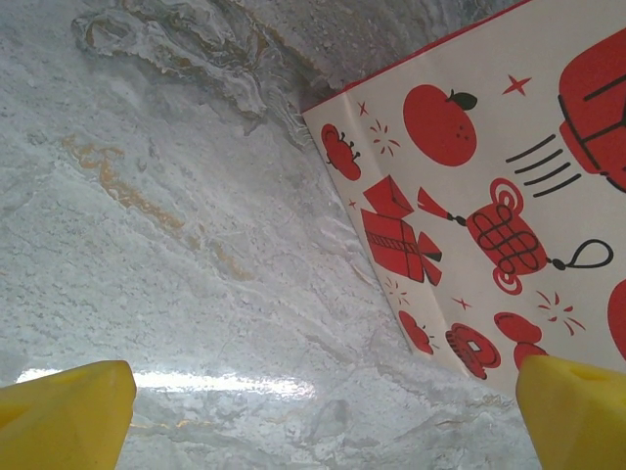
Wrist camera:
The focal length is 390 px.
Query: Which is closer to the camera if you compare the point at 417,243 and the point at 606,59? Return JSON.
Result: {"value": "point at 606,59"}
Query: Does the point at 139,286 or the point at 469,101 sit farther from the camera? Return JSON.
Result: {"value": "point at 139,286"}
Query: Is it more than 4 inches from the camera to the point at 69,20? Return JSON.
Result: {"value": true}
